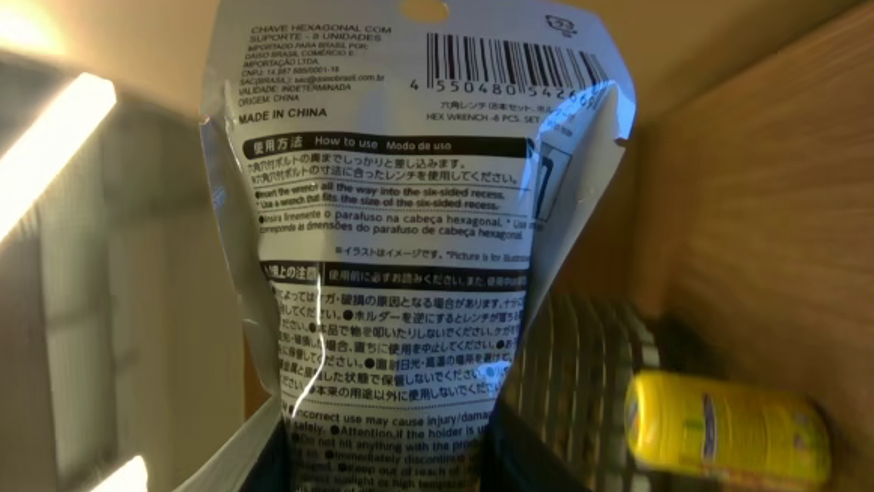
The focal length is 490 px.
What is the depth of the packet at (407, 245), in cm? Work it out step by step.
Actual size ≈ 5.8 cm
Edge pixels: (213, 204), (552, 276)
Size in the image = √((552 − 213)² + (276 − 204)²) = 347 px
Distance from the camera = focal length × actual size / size in the image = 490 × 5.8 / 347 = 8.2 cm
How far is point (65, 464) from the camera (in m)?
2.045
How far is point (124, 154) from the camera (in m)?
2.203
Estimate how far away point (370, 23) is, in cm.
8.2
